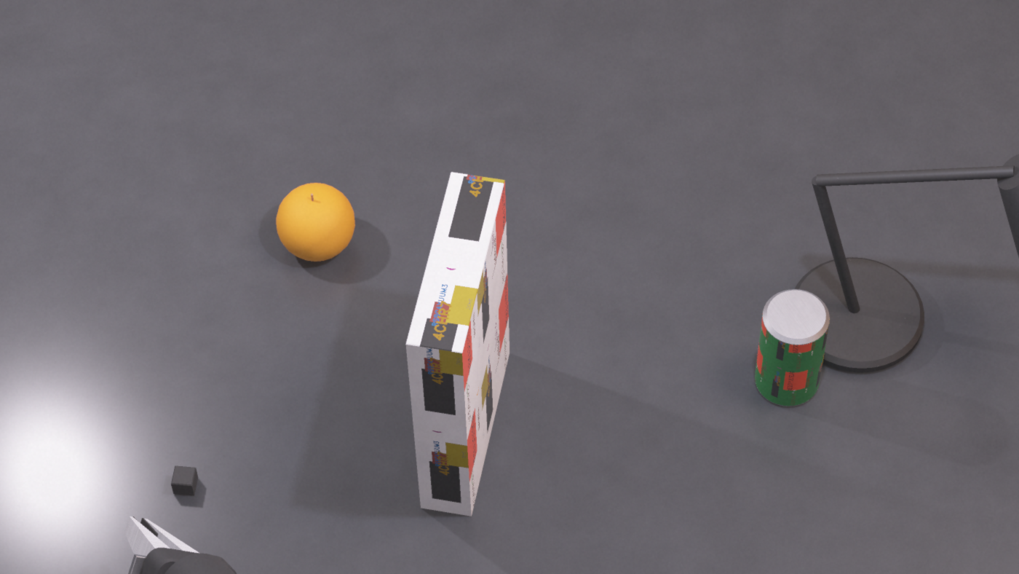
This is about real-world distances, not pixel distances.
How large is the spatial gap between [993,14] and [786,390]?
595 millimetres

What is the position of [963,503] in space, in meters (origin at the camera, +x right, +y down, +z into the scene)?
(0.450, 0.215, 2.408)

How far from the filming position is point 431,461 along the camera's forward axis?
233.4 centimetres

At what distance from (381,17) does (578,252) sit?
400 millimetres

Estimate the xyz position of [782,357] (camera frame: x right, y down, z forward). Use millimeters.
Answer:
(270, 69, 2402)

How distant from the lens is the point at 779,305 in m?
2.400

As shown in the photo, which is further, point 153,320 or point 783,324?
point 153,320

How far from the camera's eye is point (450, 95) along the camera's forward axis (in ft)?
8.915

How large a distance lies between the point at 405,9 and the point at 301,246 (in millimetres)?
384

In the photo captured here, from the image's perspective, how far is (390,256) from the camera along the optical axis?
8.503ft

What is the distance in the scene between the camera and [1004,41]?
2.749 metres

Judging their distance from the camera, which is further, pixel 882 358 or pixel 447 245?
pixel 882 358

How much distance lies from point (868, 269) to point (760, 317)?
126 mm

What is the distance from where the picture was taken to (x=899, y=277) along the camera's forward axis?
254.4 cm

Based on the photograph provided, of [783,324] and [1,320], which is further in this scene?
[1,320]

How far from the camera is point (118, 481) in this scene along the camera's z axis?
243.8cm

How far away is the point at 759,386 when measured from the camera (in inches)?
97.44
